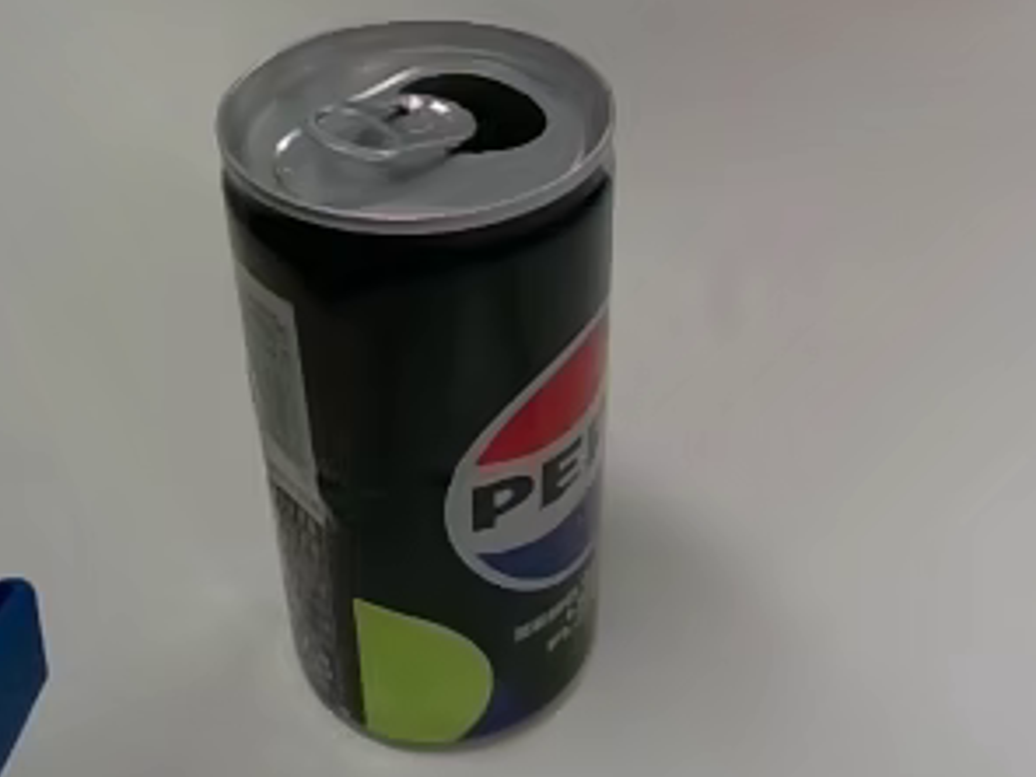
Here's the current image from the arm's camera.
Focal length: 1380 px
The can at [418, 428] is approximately 4.8 centimeters in width.
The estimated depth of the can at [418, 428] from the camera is 17.7 centimeters.
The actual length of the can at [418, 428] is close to 11.3 centimeters.
